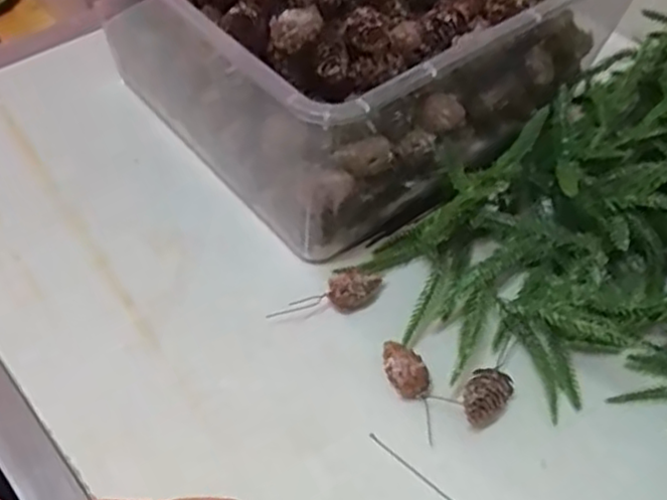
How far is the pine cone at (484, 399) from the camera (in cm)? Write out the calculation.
Edges: (485, 368), (485, 429)
Real size: about 3.4 cm
Size in pixels = 429 - 368 = 61 px
Focal length: about 700 px
Depth = focal length * real size / size in pixels = 700 * 3.4 / 61 = 39.0 cm
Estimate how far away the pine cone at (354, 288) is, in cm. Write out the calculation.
Edges: (327, 291), (380, 291)
Real size: about 3.3 cm
Size in pixels = 380 - 327 = 53 px
Depth = focal length * real size / size in pixels = 700 * 3.3 / 53 = 43.6 cm
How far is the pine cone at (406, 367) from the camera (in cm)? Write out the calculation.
Edges: (388, 341), (423, 400)
Real size: about 3.9 cm
Size in pixels = sqrt((423 - 388)^2 + (400 - 341)^2) = 69 px
Depth = focal length * real size / size in pixels = 700 * 3.9 / 69 = 39.6 cm
